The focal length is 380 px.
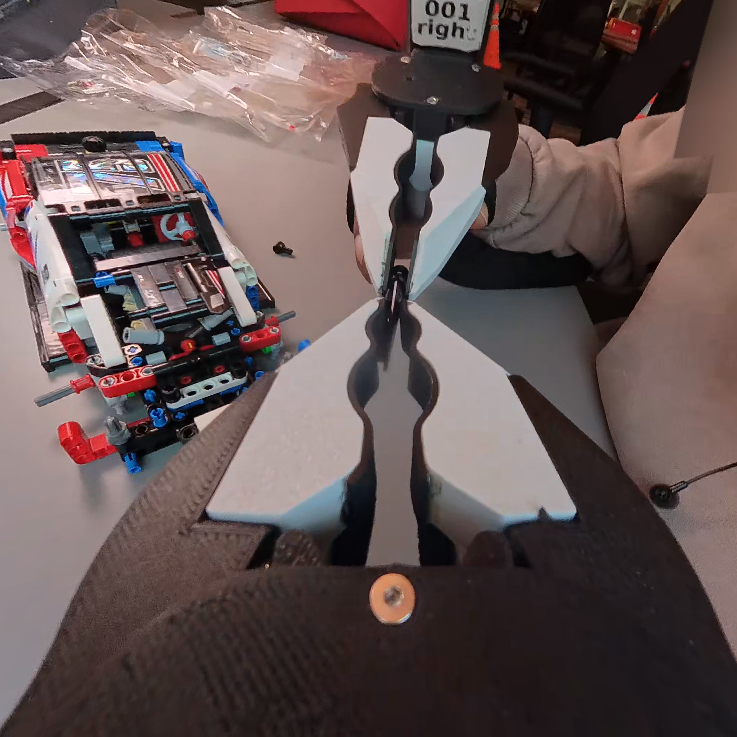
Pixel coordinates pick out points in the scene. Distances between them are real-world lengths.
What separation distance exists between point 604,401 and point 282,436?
248 millimetres

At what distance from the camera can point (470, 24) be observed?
18.1 cm

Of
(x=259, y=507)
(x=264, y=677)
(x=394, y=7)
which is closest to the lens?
(x=264, y=677)

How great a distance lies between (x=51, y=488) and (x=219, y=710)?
0.18m

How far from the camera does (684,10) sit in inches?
32.83

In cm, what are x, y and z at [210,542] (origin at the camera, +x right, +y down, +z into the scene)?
(-2.5, 2.7, 6.5)

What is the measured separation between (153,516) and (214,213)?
0.934 feet

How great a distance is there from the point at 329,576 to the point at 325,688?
12mm

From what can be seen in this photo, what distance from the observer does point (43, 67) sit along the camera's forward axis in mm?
432

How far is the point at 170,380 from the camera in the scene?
191 mm

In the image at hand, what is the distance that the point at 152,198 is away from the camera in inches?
8.62

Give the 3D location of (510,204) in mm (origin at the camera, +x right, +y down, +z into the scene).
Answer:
(109, -126, 272)

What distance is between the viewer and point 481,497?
68 millimetres

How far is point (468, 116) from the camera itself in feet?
0.61

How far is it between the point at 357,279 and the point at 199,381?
15.5 centimetres

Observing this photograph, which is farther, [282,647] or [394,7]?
[394,7]

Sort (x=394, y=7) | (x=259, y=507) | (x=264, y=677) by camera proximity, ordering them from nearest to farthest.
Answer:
(x=264, y=677)
(x=259, y=507)
(x=394, y=7)

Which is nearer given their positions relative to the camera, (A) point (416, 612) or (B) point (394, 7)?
(A) point (416, 612)

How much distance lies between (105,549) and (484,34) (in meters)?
0.26

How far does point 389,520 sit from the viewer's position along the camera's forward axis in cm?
19.1

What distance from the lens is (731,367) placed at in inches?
7.30

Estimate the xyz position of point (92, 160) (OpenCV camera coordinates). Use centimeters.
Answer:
(-16.4, -12.6, 23.1)
